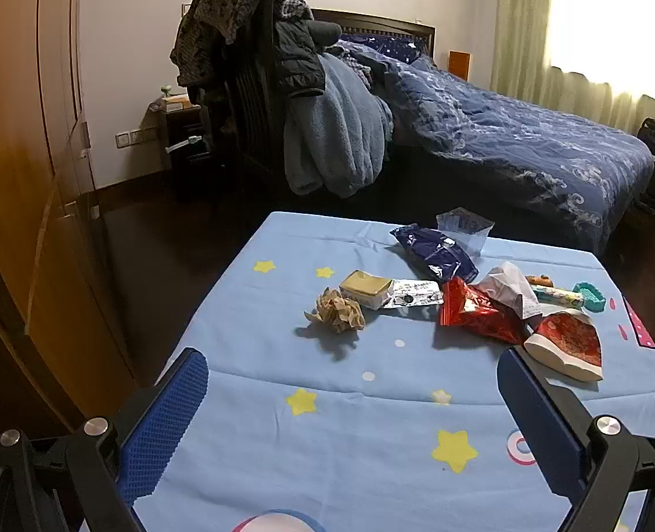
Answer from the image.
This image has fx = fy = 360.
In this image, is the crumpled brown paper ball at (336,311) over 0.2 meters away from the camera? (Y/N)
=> Y.
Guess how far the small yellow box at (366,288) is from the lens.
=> The small yellow box at (366,288) appears at a camera distance of 0.379 meters.
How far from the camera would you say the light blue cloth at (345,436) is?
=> In camera coordinates, the light blue cloth at (345,436) has a depth of 0.261 meters.
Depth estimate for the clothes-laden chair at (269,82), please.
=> The camera is separated from the clothes-laden chair at (269,82) by 0.737 meters.
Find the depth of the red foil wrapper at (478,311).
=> The depth of the red foil wrapper at (478,311) is 0.341 meters.
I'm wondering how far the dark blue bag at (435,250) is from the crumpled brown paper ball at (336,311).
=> In the real scene, the crumpled brown paper ball at (336,311) and the dark blue bag at (435,250) are separated by 0.178 meters, point to point.
